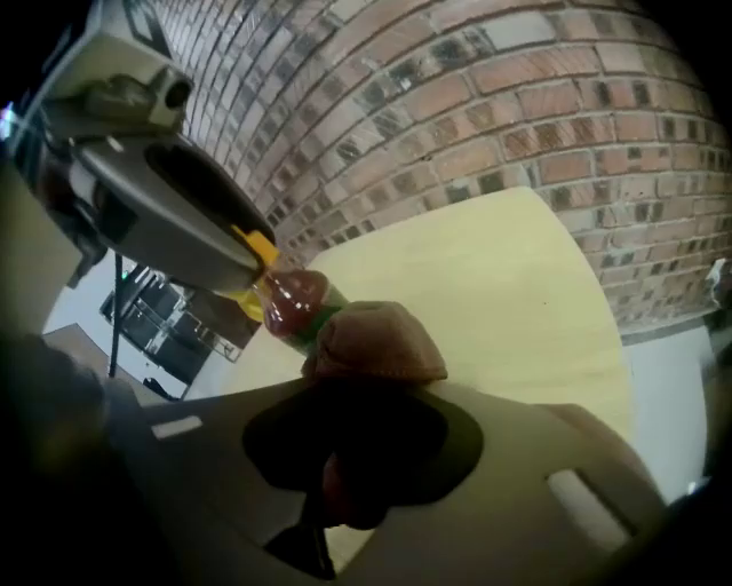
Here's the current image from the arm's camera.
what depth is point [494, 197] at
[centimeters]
24.5 cm
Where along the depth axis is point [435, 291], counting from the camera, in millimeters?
186 mm
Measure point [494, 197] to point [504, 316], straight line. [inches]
9.7 in
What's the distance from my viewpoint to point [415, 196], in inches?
13.1 in
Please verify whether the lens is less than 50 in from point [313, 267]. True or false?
true
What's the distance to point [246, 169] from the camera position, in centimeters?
41.7 cm
